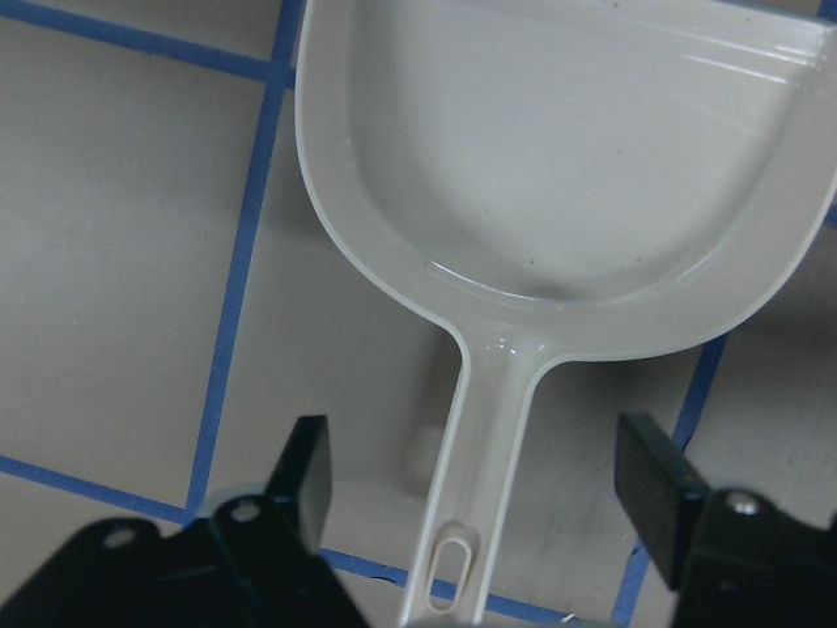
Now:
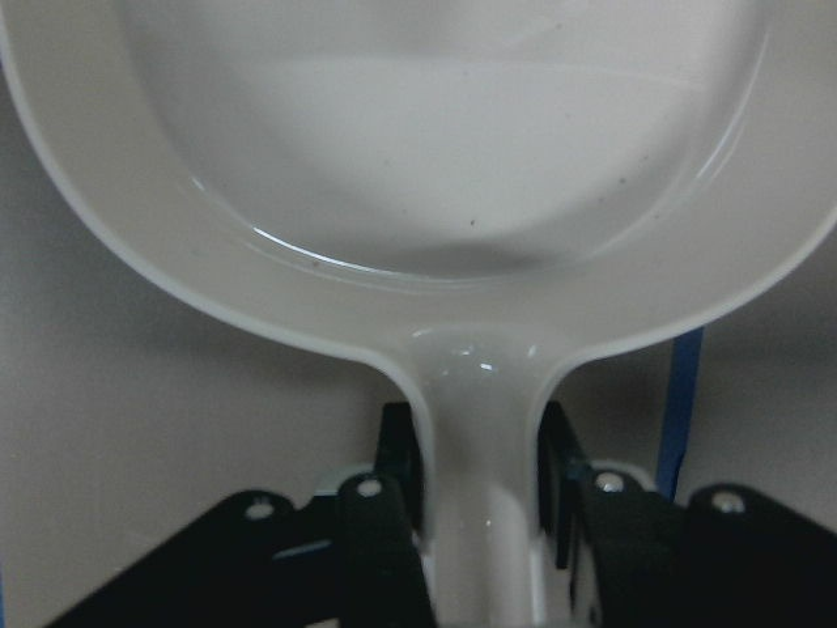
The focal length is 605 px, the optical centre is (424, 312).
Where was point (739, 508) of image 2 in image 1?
on the gripper
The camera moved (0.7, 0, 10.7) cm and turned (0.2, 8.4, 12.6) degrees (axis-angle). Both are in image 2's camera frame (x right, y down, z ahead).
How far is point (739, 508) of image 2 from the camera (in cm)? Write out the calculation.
In image 1: it moves with the camera, so can't triangulate
Depth by eye ≈ 9.9 cm
